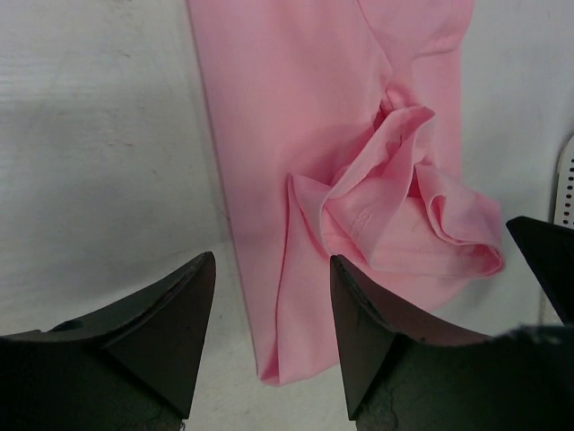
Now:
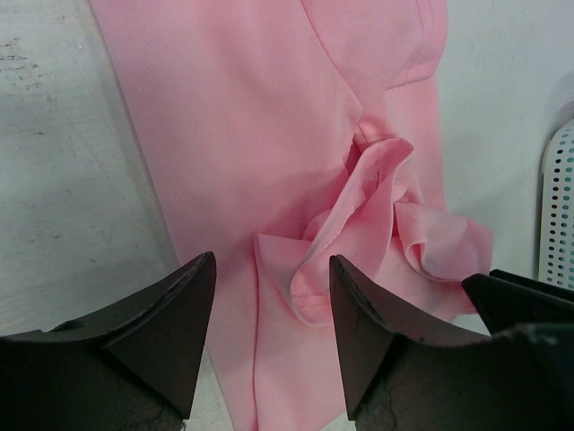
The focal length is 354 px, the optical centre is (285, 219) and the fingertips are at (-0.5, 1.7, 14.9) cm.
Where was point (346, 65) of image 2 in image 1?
[381, 30]
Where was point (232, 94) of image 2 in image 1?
[281, 46]
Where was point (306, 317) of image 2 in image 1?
[330, 250]
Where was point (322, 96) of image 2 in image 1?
[357, 56]
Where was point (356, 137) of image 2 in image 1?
[383, 103]
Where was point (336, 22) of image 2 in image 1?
out of view
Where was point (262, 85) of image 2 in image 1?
[306, 41]
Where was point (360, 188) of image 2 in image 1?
[384, 146]
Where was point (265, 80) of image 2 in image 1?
[310, 37]
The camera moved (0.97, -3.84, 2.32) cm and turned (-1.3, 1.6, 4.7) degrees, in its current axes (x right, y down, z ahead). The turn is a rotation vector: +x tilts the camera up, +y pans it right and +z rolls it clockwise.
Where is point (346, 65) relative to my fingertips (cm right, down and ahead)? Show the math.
Match in image 1: (381, 30)
Lens distortion: small
With the camera's turn undone = (381, 30) rotated by (1.3, -1.6, -4.7) degrees = (355, 14)
Parallax in y = 14 - 65 = -51 px
Pixels from centre = 14 - 219 = -205 px
Depth = (focal length · move down - pixels from centre · move ahead) / parallax = (354 · (-3.84) - (-205) · 2.32) / (-51) = (-1359.36 - (-475.6)) / (-51) = -883.76 / (-51) = 17.3 cm
Right of the camera = (x - centre x) · depth / focal length = (346 - 285) · 17.3 / 354 = 3.0 cm
Down from the camera = (y - centre y) · depth / focal length = (65 - 219) · 17.3 / 354 = -7.5 cm
Offset = (right, down, depth) - fingertips = (3.0, -7.5, 17.3) - (-0.5, 1.7, 14.9) = (3.5, -9.2, 2.4) cm
If I closed now, would that point be between the fingertips? no
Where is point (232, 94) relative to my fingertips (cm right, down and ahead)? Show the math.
Match in image 1: (281, 46)
Lens distortion: small
With the camera's turn undone = (281, 46) rotated by (1.3, -1.6, -4.7) degrees = (256, 37)
Parallax in y = 37 - 94 = -57 px
Pixels from centre = 37 - 219 = -182 px
Depth = (focal length · move down - pixels from centre · move ahead) / parallax = (354 · (-3.84) - (-182) · 2.32) / (-57) = (-1359.36 - (-422.24)) / (-57) = -937.12 / (-57) = 16.4 cm
Right of the camera = (x - centre x) · depth / focal length = (232 - 285) · 16.4 / 354 = -2.5 cm
Down from the camera = (y - centre y) · depth / focal length = (94 - 219) · 16.4 / 354 = -5.8 cm
Offset = (right, down, depth) - fingertips = (-2.5, -5.8, 16.4) - (-0.5, 1.7, 14.9) = (-2.0, -7.5, 1.5) cm
If I closed now, would that point be between the fingertips? no
